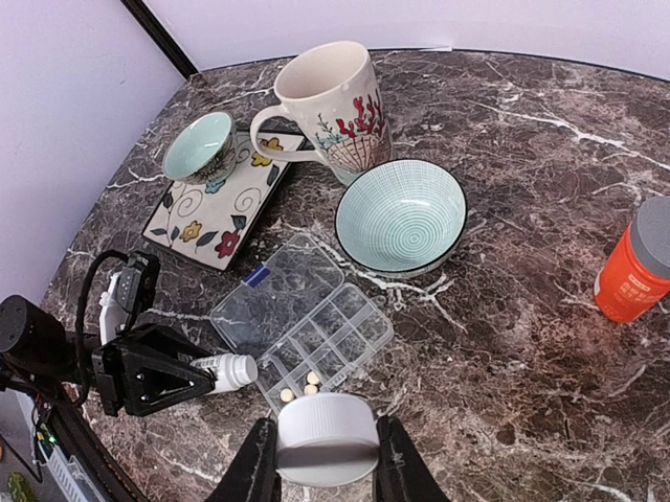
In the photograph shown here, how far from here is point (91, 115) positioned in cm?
64.5

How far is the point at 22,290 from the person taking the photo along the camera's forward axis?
585mm

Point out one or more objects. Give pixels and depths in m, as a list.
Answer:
- open pill box (315, 315): 0.336 m
- white cap (326, 433): 0.074 m
- marbled bench (503, 346): 0.259 m

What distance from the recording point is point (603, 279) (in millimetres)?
219

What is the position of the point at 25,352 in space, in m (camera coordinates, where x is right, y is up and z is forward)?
(-0.258, -0.087, 0.225)

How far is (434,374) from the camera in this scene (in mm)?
271

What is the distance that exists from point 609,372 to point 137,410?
396 mm

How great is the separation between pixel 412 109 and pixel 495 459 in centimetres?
39.5

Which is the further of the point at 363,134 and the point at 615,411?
the point at 363,134

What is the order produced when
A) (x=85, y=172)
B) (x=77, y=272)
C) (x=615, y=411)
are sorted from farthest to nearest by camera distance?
(x=85, y=172) > (x=77, y=272) > (x=615, y=411)

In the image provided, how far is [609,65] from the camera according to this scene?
1.153 feet

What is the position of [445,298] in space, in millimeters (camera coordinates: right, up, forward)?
(104, -41, 298)

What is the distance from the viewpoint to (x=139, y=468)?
327 millimetres

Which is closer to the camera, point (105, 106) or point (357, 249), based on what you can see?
point (357, 249)

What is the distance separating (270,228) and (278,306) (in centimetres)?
10.1

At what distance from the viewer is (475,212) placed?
32.4 cm

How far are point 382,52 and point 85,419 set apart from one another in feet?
2.346

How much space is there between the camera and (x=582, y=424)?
203 millimetres
